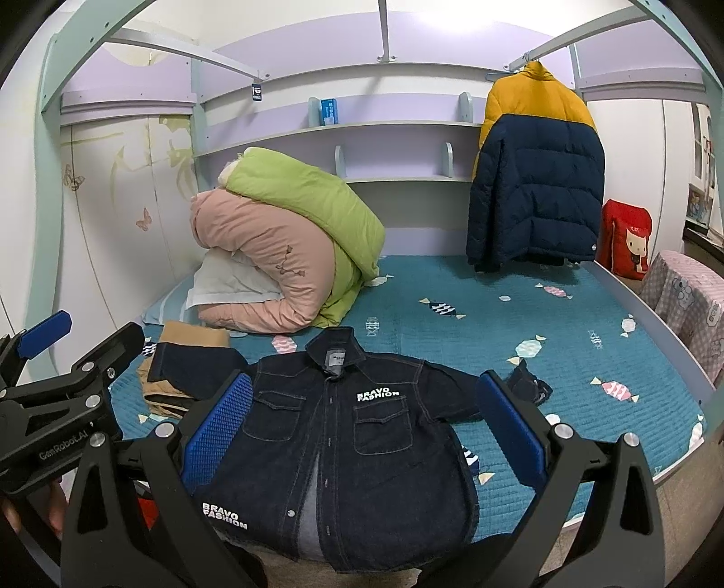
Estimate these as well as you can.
Compare the depth of the bed @ (475,317) and the jacket @ (353,434); which is closer to the camera? Reply in plain English.
The jacket is in front.

Determine the distance from the bed @ (475,317) to the hanging coat @ (534,177). Reply in plain English.
Approximately 543 mm.

What's the range from the camera to the hanging coat @ (534,177)? Reply in plain English.
The camera is 775 mm from the hanging coat @ (534,177).

I need to know: is point (559,199) over 400 mm from the camera? Return a boolean.
true

